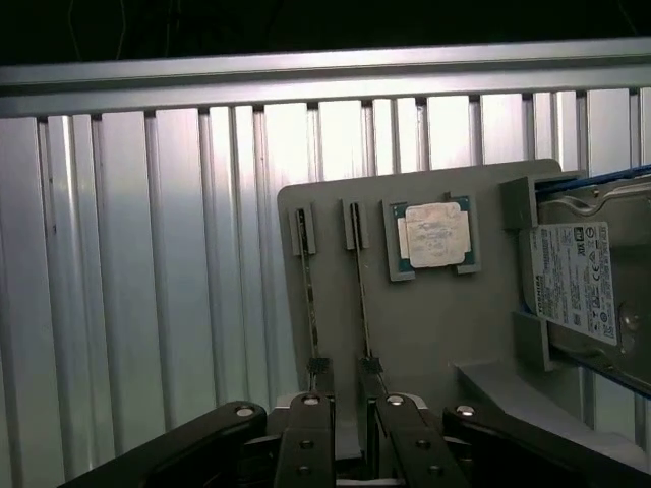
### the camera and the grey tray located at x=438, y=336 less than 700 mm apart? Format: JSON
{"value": true}

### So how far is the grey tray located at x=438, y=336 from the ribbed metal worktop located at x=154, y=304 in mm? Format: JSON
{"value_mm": 210}

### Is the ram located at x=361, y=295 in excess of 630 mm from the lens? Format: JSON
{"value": false}

